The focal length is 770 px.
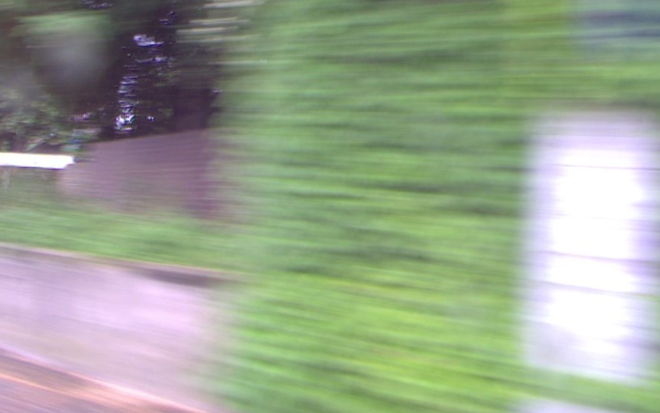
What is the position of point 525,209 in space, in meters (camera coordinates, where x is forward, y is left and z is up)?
(4.24, -1.06, -0.02)

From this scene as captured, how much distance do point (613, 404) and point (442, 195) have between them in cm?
146

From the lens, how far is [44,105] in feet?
53.1

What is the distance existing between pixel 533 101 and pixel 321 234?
4.63 ft

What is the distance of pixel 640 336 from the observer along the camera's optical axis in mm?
3792

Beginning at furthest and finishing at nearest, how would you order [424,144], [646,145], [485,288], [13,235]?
[13,235] → [424,144] → [485,288] → [646,145]

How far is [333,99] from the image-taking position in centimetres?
471

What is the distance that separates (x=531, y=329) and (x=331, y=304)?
1.17 m

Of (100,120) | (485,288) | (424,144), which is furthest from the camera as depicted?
(100,120)

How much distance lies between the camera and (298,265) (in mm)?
4639

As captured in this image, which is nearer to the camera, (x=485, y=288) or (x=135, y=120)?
(x=485, y=288)

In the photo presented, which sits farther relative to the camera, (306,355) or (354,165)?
(354,165)

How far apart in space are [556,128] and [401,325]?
1.35 meters

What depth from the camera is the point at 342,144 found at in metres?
4.67

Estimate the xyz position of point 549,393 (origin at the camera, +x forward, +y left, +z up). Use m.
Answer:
(3.82, -1.08, -0.89)

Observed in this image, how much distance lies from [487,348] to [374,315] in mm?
697

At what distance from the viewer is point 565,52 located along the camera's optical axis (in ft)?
11.9

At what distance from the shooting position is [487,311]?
4.23 m

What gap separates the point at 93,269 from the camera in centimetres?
594

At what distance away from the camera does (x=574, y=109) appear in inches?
155

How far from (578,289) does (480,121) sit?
1102 mm

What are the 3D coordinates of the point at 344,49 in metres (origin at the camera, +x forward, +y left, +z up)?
(4.71, -0.08, 0.91)
